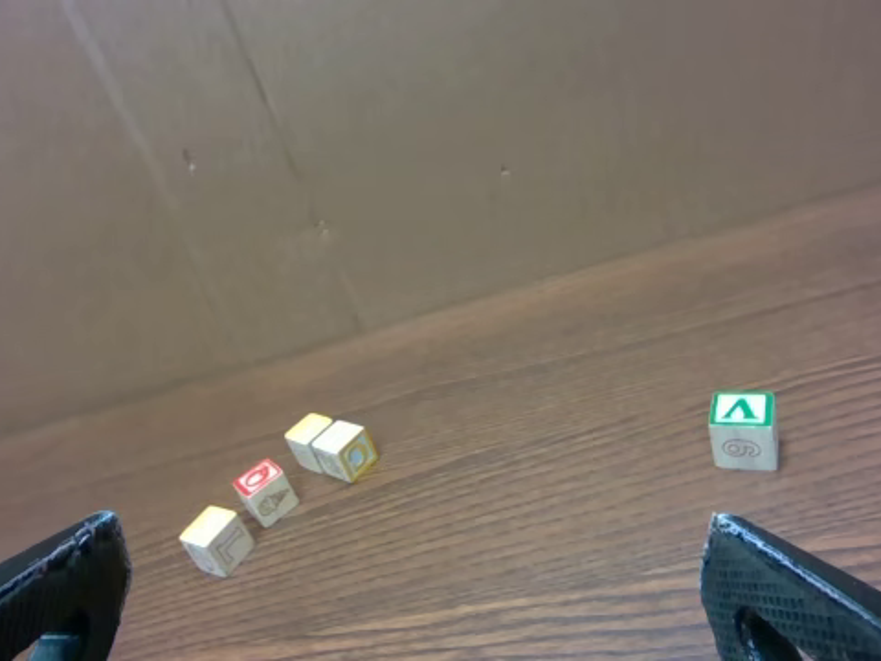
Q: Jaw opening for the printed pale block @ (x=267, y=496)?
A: 31 mm wide.
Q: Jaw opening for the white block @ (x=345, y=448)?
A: 44 mm wide.
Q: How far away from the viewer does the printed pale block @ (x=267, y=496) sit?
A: 412 mm or so.
